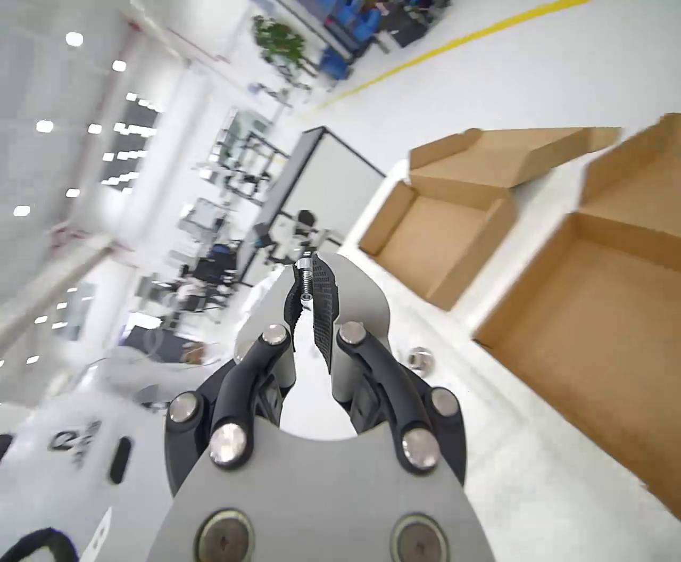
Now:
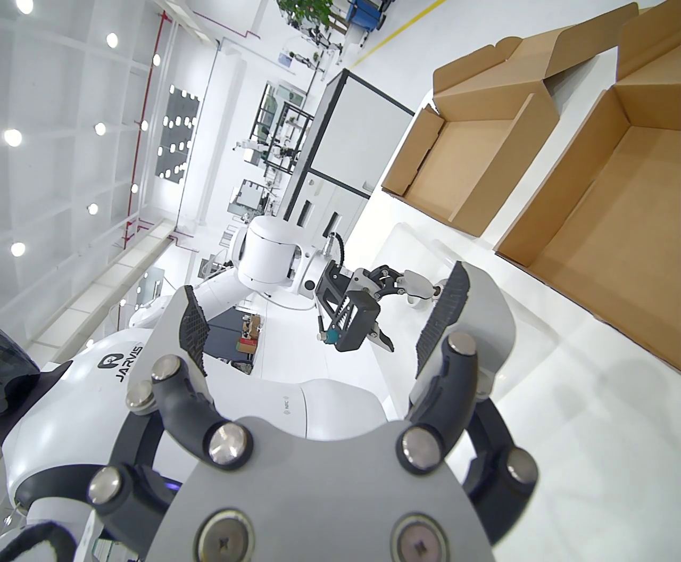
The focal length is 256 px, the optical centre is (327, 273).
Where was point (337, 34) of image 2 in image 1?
[305, 76]
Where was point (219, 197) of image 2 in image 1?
[169, 213]
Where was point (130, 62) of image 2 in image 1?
[88, 63]
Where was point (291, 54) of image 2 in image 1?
[260, 85]
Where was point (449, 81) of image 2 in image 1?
[422, 160]
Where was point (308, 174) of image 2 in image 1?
[279, 216]
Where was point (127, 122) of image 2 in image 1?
[75, 123]
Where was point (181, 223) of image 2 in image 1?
[123, 235]
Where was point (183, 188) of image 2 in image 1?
[129, 199]
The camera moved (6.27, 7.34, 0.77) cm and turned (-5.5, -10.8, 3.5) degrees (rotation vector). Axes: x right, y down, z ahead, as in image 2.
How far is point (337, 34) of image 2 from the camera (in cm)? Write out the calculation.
In image 1: (305, 76)
Lens distortion: too large to triangulate
Depth ≈ 445.3 cm
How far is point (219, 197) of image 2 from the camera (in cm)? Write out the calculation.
In image 1: (169, 213)
Lens distortion: small
With the camera's turn undone = (169, 213) rotated by (5.5, 10.8, -3.5) degrees = (223, 201)
Disparity in x = 223 − 219 = 4 px, too small to triangulate
Depth ≈ 598.2 cm
